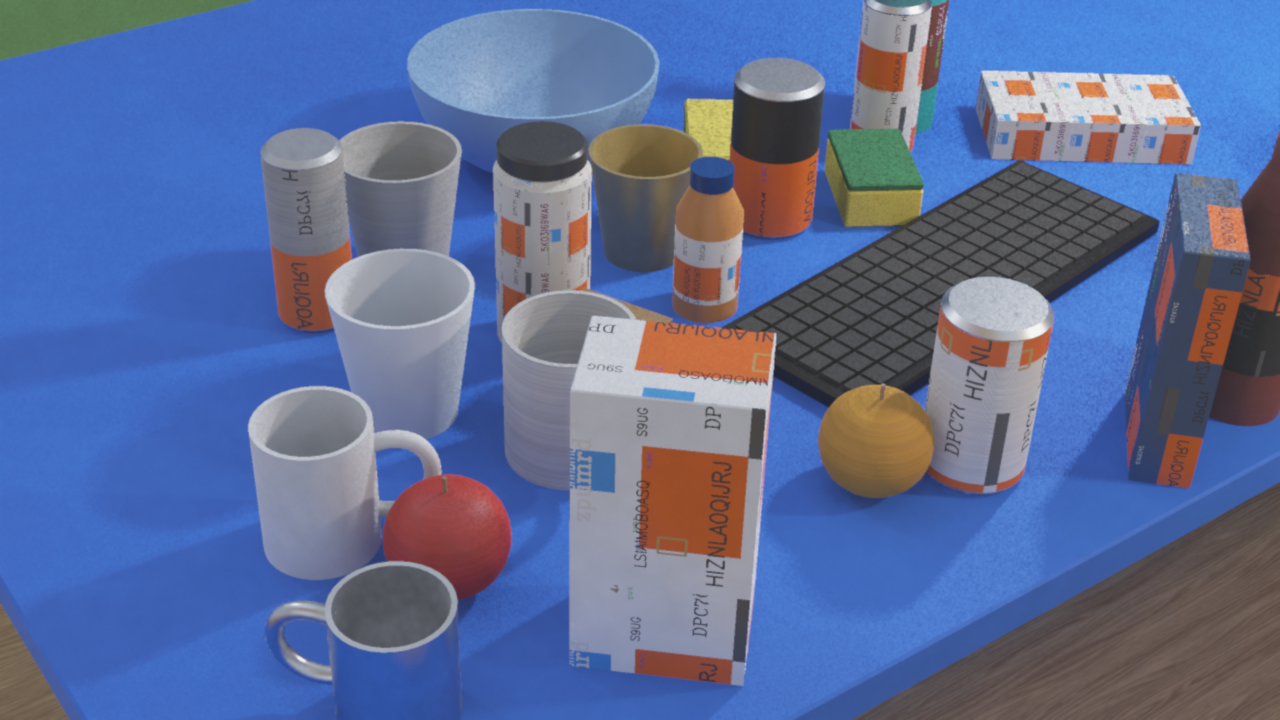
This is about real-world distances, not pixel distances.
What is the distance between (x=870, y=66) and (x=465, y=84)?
33.2 centimetres

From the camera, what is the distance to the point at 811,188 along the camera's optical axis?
1.303m

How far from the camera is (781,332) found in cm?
118.7

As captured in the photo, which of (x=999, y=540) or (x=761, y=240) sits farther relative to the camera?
(x=761, y=240)

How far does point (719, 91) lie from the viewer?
1.516m

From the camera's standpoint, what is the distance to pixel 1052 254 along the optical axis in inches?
50.18

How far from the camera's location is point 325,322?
1190mm

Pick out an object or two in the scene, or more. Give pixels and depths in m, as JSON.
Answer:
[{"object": "box", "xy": [1185, 328], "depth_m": 1.019}, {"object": "cup", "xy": [403, 357], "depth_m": 1.051}]

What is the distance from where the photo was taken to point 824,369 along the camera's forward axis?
115.3 centimetres

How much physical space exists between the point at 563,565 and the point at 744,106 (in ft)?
1.345

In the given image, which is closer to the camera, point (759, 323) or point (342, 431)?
point (342, 431)

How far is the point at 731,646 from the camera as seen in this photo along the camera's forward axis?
3.015ft

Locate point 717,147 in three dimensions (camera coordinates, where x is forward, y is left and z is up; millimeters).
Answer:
(1359, -60, 166)

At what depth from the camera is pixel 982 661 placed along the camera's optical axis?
1996 millimetres

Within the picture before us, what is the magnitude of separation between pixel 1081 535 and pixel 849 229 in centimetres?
36.7

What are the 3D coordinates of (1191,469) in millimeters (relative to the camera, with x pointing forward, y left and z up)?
(1074, -340, -67)

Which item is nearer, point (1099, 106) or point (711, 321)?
point (711, 321)

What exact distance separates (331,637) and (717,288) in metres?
0.442
